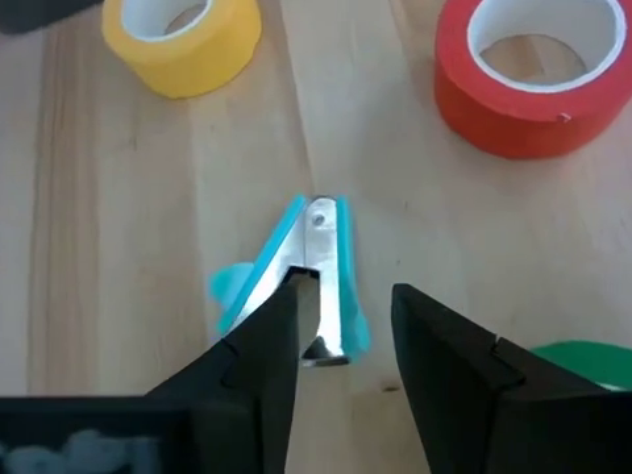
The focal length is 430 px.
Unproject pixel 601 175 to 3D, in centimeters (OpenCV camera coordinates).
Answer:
(8.9, -1.9, 13.4)

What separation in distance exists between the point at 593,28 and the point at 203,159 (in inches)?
5.55

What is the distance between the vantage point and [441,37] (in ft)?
0.439

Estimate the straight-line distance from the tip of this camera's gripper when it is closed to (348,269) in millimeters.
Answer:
20

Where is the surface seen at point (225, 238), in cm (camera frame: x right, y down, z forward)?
(-3.3, 0.1, 15.7)

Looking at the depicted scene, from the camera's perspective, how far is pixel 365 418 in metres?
0.129

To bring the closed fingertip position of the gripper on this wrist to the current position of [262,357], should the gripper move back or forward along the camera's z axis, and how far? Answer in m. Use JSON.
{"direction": "back", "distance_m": 0.041}

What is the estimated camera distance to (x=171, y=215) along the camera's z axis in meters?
0.165

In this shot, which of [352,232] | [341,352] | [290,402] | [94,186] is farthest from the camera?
[94,186]

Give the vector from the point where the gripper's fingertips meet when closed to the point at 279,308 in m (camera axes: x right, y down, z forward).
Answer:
(-0.018, -0.004, -0.020)

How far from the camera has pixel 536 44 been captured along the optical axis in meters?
0.152

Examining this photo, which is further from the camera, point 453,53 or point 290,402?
point 453,53

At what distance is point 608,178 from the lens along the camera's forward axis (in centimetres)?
13.3

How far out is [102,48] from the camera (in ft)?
0.662

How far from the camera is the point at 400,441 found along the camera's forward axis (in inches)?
4.92

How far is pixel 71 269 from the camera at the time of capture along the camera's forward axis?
0.169 meters

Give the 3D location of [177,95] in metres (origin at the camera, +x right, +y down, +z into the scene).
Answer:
(-0.058, -0.059, 0.179)

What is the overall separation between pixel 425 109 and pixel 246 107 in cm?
7.0

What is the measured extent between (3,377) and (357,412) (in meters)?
0.136

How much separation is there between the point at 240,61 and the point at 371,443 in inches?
5.84

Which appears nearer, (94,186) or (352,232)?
(352,232)

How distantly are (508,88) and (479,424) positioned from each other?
0.097m

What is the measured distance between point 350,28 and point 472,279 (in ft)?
0.361

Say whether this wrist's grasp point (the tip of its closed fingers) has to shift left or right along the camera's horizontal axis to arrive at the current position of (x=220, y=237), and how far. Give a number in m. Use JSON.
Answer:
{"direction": "left", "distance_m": 0.045}

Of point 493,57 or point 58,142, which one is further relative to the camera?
point 58,142

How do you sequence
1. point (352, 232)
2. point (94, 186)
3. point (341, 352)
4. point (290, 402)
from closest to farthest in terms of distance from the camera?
point (290, 402) < point (341, 352) < point (352, 232) < point (94, 186)

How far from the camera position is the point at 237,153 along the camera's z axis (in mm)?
167
